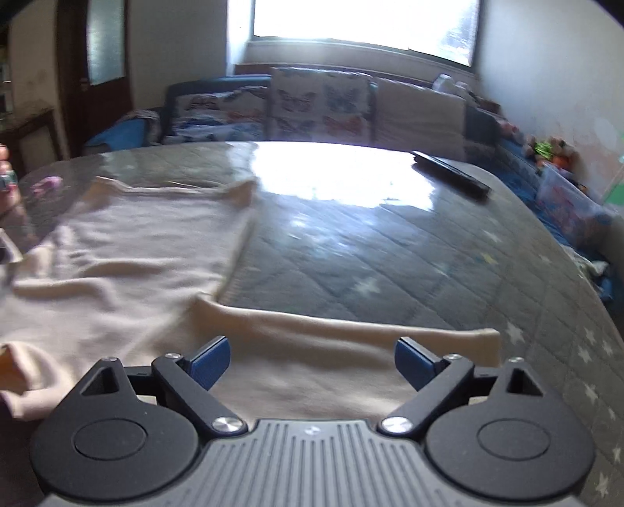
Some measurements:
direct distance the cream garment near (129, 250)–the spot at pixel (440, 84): 82 in.
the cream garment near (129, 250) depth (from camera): 10 in.
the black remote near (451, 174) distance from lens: 18 in.
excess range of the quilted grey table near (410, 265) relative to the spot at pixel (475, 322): 2 in.
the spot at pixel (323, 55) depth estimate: 75 in.
